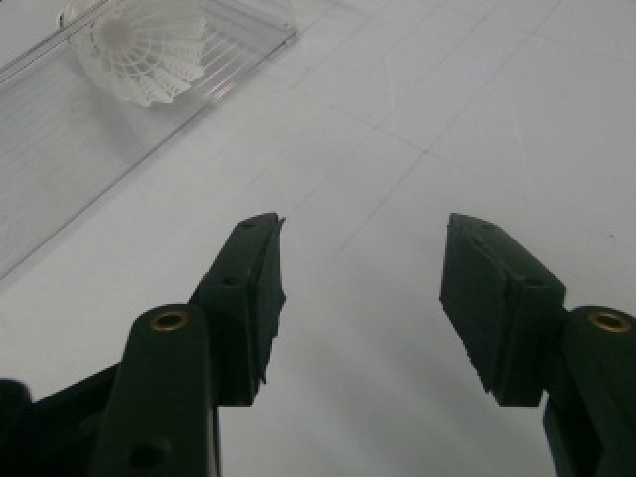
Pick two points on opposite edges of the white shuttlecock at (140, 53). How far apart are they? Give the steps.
True size ≈ 6.7 cm
Endpoints: (78, 53), (201, 53)
Size in the image = 201 - 78 = 123 px
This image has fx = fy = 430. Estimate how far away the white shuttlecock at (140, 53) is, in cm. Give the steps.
Depth = focal length * true size / size in the image = 430 * 6.7 / 123 = 23.4 cm
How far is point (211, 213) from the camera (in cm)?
21.1
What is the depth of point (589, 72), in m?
0.219
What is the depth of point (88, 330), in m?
0.188
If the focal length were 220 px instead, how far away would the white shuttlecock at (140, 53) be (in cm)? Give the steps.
Depth = focal length * true size / size in the image = 220 * 6.7 / 123 = 12.0 cm
